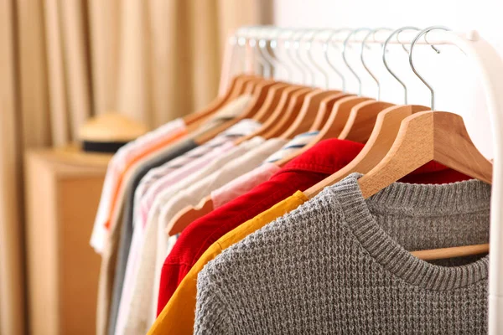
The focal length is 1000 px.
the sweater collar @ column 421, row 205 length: 0.206 meters
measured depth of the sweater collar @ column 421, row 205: 1.178 meters
